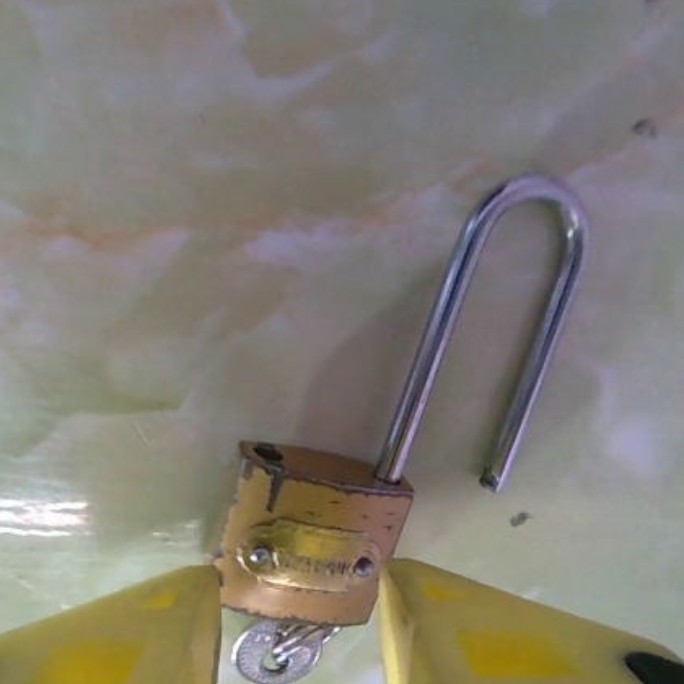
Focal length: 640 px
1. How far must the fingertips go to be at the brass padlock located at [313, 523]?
1.2 centimetres
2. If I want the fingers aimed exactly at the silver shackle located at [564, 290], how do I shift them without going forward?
right: 4.6 centimetres, then up: 3.5 centimetres
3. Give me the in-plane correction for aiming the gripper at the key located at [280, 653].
left: 0.3 centimetres, then down: 2.5 centimetres
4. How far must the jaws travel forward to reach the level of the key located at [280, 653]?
1.0 centimetres
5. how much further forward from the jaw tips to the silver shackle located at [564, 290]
3.4 centimetres
